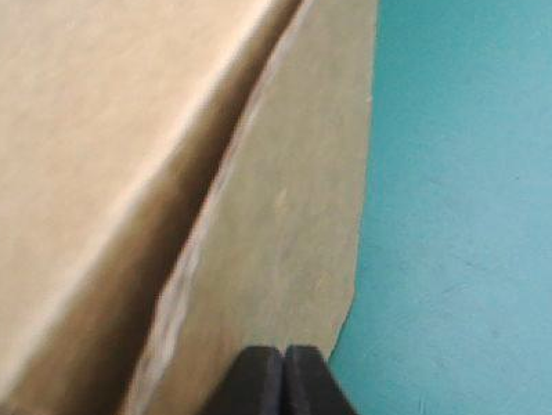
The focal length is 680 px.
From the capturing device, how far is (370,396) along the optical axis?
0.254 m

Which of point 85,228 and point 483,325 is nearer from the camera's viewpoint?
point 85,228

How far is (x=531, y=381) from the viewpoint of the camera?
0.247 m

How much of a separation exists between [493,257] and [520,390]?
1.94 inches

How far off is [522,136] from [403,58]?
58mm

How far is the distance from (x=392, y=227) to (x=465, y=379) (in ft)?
0.207

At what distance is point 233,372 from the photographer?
0.106 m

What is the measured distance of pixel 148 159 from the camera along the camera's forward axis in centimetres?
8.7

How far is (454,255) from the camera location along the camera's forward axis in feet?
0.866

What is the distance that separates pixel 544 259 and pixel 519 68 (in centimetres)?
7.9

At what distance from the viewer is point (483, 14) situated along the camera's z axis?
28.9 centimetres

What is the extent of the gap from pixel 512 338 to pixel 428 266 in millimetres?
40

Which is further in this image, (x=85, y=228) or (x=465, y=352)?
(x=465, y=352)

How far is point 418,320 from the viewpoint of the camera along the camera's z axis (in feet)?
0.852

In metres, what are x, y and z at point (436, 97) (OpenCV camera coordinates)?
(0.066, -0.045, 0.283)

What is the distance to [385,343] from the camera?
10.19 inches

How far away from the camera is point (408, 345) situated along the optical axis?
257 millimetres

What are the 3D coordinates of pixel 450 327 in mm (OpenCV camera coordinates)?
(65, 45, 257)

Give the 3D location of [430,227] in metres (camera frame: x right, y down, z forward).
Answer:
(0.061, 0.008, 0.269)
